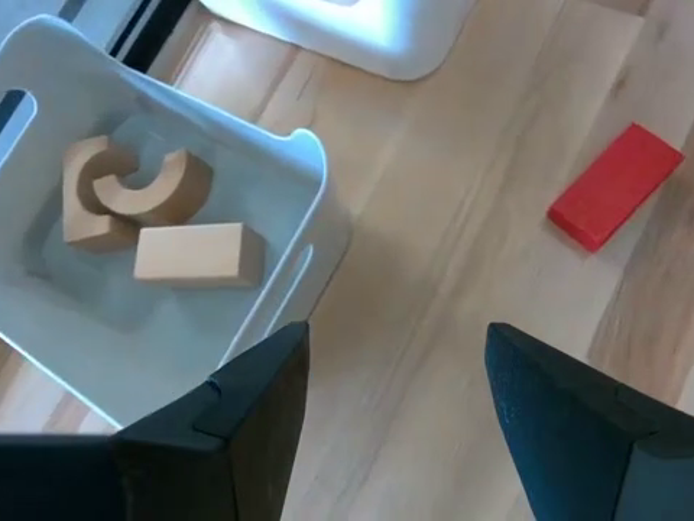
Q: In image pixels, stepping by dx = x of the red block at 641,159 minus x of the curved plain wood block at 165,203 moves you which way, right or left?
A. right
B. left
A: A
Q: With the camera turned upside down around its lens axis, which side of the red block at 641,159 would the curved plain wood block at 165,203 be on, right or left?
A. right
B. left
A: A
